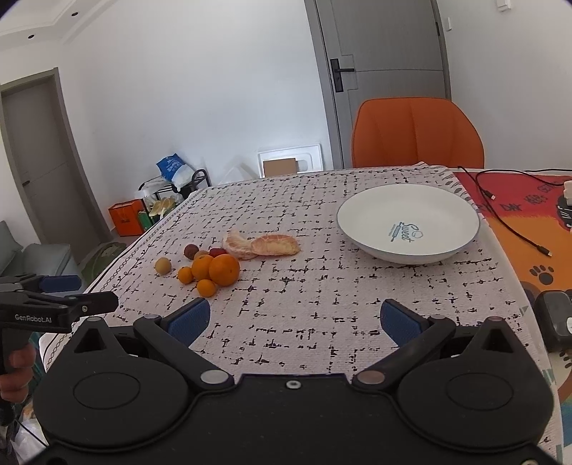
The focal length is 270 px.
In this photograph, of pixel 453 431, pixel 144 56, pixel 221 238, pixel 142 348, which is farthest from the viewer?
pixel 144 56

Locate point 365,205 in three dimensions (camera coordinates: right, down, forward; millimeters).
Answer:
(115, -50, 418)

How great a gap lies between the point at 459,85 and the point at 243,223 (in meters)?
1.62

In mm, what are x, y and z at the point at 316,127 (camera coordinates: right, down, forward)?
(162, -758, 1751)

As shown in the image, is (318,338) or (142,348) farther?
(318,338)

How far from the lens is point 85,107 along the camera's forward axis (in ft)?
6.14

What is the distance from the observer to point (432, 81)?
1.39m

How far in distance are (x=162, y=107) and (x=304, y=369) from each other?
2.28 meters

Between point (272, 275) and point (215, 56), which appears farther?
point (215, 56)

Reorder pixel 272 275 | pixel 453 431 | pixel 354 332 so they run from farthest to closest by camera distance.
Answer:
pixel 272 275 > pixel 354 332 > pixel 453 431

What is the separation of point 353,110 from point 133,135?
74.94 inches

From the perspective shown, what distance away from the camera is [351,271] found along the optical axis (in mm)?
328

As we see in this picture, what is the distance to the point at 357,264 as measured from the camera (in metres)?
0.34

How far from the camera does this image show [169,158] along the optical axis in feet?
6.36

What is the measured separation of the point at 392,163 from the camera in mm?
828

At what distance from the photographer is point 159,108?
1838mm

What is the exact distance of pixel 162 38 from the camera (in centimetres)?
149.9

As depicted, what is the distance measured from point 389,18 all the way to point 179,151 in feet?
6.30

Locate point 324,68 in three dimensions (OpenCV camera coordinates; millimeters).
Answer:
(205, -1107, 1507)

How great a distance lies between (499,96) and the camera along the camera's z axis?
2.703 ft

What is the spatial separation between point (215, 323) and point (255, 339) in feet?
0.19

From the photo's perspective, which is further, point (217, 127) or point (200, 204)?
point (217, 127)

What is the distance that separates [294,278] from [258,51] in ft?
5.88
